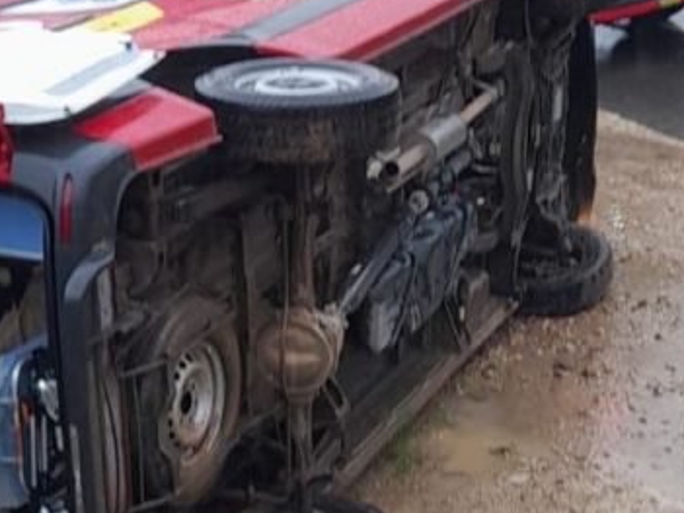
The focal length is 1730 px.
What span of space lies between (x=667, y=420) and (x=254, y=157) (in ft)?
8.29

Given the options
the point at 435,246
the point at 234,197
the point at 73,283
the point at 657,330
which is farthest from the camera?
the point at 657,330

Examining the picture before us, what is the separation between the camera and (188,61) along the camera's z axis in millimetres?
5344

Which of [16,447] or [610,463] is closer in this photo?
[16,447]

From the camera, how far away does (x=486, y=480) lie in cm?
616

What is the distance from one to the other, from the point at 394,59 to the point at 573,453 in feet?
5.21

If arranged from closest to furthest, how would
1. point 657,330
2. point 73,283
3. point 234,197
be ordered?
point 73,283 < point 234,197 < point 657,330

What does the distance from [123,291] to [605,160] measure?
5.97m

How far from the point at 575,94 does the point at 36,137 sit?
4021 mm

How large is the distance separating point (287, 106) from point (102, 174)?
77 centimetres

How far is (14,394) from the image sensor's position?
454 centimetres

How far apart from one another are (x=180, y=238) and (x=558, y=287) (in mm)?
3083

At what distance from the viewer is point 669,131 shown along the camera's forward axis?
35.4 feet

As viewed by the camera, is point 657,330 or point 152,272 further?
point 657,330

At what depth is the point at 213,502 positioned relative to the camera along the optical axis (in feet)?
17.2

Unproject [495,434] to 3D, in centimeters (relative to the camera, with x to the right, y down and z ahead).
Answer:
(58, 67, 655)

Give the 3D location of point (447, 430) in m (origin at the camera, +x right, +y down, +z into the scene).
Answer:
(0.40, 0.66, 6.58)

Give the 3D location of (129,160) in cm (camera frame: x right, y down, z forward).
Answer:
(-52, -23, 423)

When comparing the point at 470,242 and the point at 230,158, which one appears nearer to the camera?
the point at 230,158

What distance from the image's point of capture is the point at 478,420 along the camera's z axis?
6674mm

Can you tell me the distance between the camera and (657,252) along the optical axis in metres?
8.44

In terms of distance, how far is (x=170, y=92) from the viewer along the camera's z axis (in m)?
5.10

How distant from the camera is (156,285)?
464 centimetres
